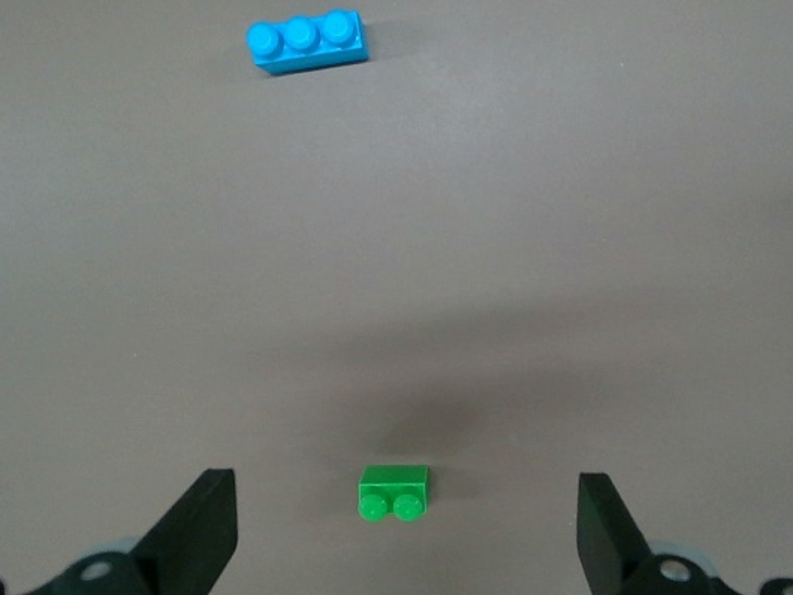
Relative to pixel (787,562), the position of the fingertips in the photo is higher.
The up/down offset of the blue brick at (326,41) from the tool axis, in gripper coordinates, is 0.221 m up.
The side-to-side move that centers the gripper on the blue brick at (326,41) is 0.090 m left.
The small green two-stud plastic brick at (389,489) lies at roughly 0.534 m from the camera.
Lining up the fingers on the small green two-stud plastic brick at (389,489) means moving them 0.042 m left and 0.177 m down.
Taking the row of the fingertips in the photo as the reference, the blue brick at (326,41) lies above it.
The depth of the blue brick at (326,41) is 0.483 m.
